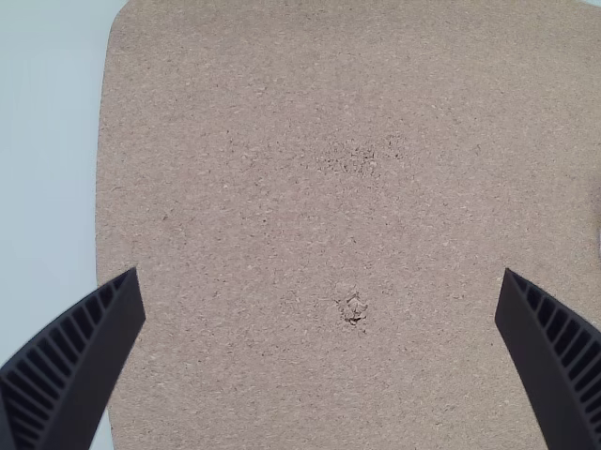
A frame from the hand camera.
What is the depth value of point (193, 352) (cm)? 22.4 cm
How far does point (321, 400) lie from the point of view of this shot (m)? 0.227 m
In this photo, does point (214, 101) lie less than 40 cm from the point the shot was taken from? yes
